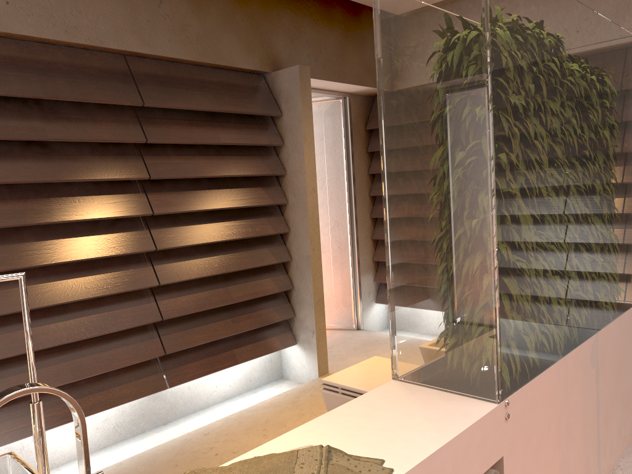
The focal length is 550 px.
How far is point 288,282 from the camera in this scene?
3629mm

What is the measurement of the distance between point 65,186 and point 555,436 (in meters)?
2.34

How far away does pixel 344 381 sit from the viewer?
212 cm

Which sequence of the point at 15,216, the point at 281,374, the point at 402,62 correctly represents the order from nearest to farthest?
1. the point at 402,62
2. the point at 15,216
3. the point at 281,374

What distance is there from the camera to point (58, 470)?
105 inches

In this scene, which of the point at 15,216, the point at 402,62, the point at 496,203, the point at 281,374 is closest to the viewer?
the point at 496,203

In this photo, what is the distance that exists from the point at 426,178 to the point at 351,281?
3.17 metres

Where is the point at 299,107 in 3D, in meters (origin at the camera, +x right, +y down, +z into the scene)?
(-0.11, -0.82, 3.44)

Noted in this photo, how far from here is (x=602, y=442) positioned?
214cm

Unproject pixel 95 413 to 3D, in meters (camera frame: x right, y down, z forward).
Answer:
(-1.07, 0.86, 2.67)

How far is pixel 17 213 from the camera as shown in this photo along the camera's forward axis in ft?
7.97

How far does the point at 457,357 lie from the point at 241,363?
2.24 metres

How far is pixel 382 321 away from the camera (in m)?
4.91

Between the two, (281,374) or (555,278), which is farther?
(281,374)

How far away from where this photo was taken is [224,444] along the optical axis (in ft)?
8.83

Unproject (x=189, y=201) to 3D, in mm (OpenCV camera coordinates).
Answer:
(-709, -199, 3075)

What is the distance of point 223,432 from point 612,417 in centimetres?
182

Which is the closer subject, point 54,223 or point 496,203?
point 496,203

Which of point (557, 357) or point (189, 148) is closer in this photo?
point (557, 357)

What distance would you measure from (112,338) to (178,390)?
605 millimetres

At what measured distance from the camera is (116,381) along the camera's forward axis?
281cm

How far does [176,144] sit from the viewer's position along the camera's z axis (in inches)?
122

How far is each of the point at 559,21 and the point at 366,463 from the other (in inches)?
57.9
